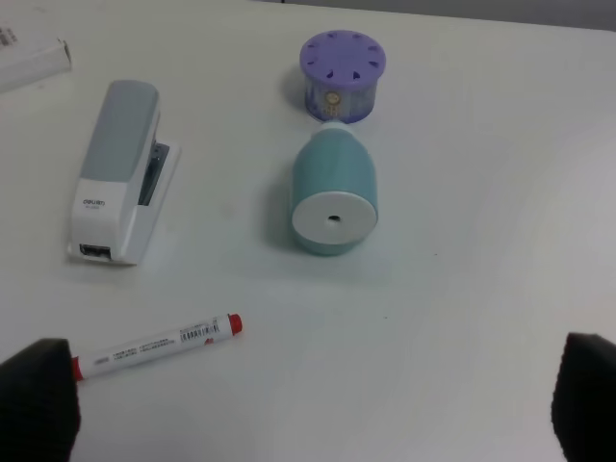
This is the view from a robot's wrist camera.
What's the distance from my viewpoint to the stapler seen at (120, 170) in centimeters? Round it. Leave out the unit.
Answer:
42
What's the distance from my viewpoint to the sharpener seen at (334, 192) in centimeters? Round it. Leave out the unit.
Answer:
38
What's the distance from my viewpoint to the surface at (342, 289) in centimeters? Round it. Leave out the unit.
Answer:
44
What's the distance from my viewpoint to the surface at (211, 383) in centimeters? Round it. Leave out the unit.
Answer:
39
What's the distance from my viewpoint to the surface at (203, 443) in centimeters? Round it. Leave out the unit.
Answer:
37
